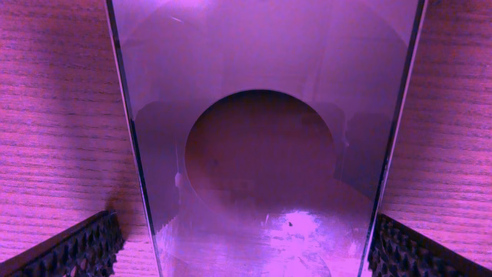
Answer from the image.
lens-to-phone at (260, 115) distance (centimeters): 7.3
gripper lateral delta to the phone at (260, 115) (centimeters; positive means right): 0.5
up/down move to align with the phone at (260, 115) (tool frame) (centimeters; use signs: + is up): 4.6
